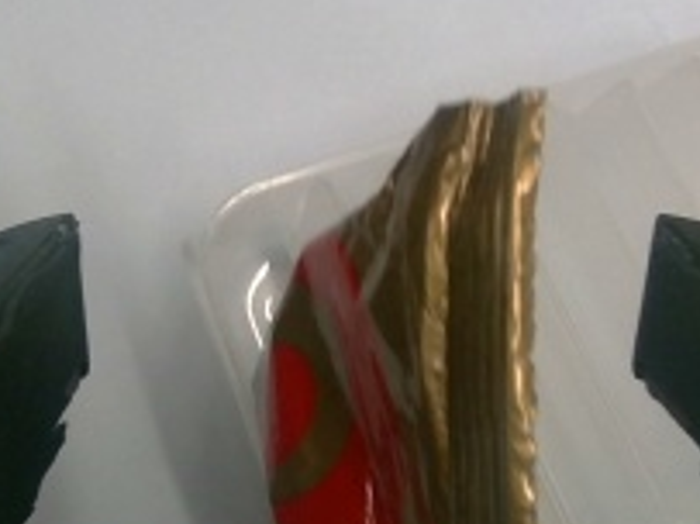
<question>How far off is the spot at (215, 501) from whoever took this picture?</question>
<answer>It's roughly 9.4 in from the lens.</answer>
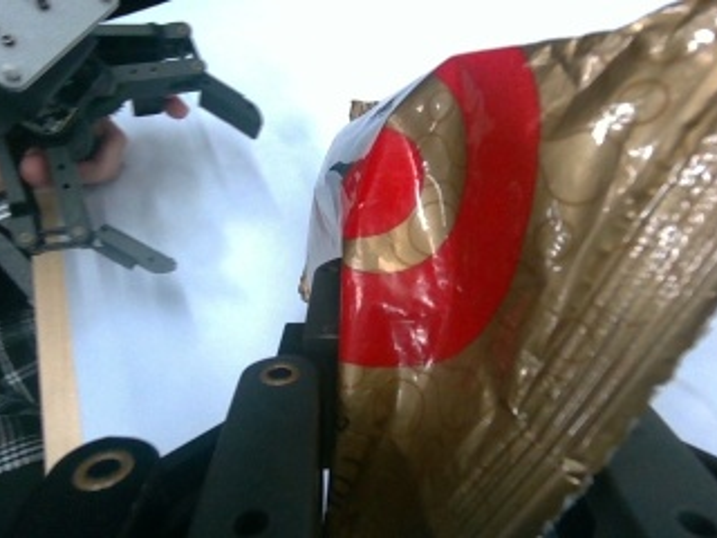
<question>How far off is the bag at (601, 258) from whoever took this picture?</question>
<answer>It's roughly 2.2 in from the lens.</answer>
